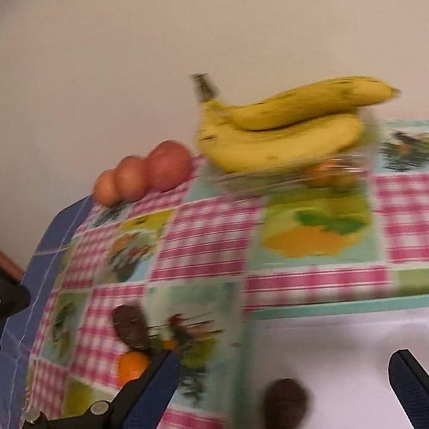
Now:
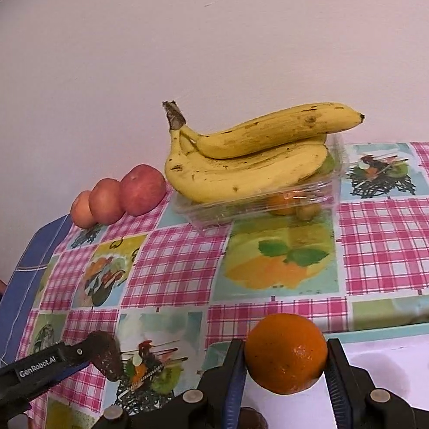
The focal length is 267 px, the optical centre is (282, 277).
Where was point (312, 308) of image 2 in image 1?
[353, 277]
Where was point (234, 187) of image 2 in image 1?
[271, 156]
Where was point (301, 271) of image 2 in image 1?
[341, 240]
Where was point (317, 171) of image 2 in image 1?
[353, 142]
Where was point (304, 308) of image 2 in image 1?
[345, 277]
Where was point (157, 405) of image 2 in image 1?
[187, 381]
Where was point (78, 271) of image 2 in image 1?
[102, 249]
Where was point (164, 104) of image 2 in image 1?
[194, 77]
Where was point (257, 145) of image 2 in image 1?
[292, 117]
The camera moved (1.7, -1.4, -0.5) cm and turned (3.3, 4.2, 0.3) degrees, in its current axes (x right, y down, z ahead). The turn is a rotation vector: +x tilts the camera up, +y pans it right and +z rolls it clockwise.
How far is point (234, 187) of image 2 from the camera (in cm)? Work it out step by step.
Match in image 1: (271, 156)
Lens distortion: too large to triangulate
Estimated depth ≈ 23.9 cm
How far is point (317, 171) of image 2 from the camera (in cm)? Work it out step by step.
Match in image 1: (353, 142)
Lens distortion: too large to triangulate
Estimated depth ≈ 24.6 cm
